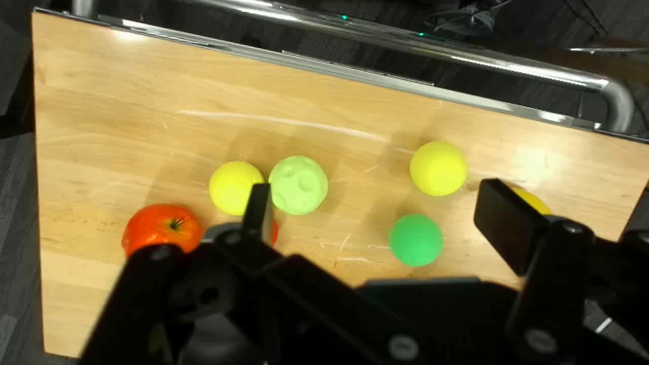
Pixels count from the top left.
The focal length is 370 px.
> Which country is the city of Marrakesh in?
Morocco
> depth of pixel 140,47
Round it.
Approx. 42 cm.
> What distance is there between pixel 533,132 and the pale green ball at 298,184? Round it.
Approx. 26 cm.
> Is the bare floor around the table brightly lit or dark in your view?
Dark
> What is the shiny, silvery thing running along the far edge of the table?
A metal rail
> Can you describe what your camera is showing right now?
A black gripper is over a light wooden tabletop with several yellow and green balls and a red, tomato-like object, and a metal rail runs along the far edge.
